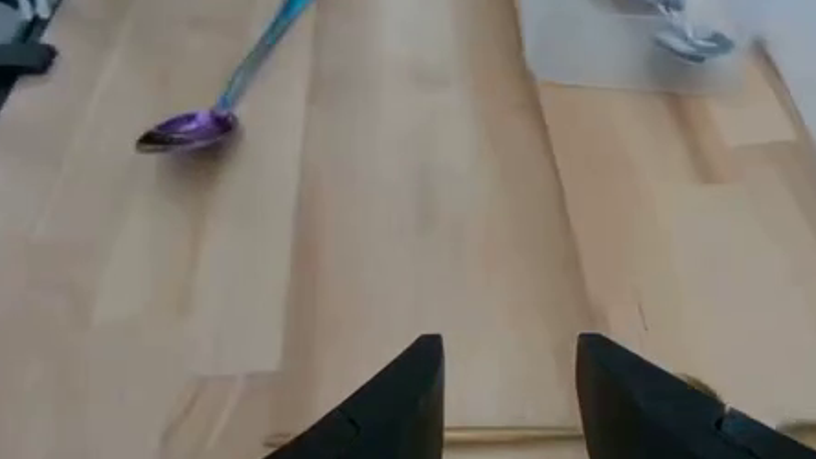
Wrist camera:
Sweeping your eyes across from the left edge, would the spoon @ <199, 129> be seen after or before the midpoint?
Before
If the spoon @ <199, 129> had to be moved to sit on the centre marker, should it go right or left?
Right
